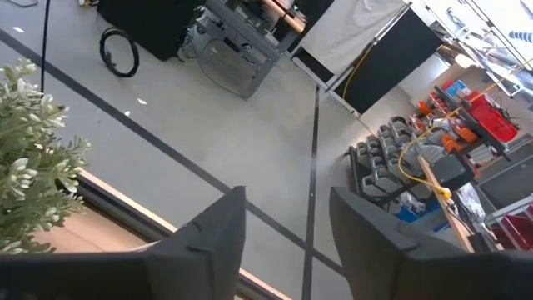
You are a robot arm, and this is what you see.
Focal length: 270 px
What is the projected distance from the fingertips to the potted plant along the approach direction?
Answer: Roughly 4.3 centimetres
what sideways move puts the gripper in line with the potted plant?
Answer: Left by 13.5 centimetres
